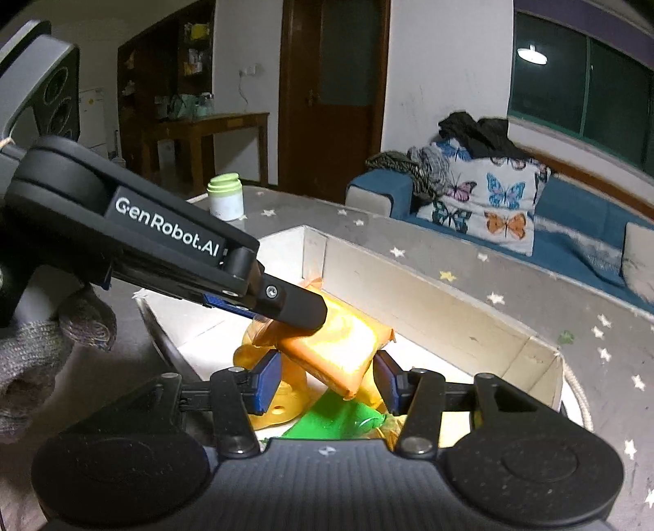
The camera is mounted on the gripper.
1. How far do you reckon pixel (363, 158) is from the green packet near (339, 423)? Reply in plain English.
I'd say 2.01 metres.
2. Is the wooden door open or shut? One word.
Shut
3. Of the green packet near (339, 423) and the orange packet near (339, 346), which sits deeper in the scene? Reply in plain English.
The farther one is the green packet.
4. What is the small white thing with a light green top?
It is a small lidded container.
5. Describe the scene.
A black gripper reaches into a white box holding shiny orange, yellow and green items, on a grey surface patterned with stars. Behind it is a living space with a blue sofa piled with cushions and cloth. A wooden door, a wooden table and a dark window are also in view.
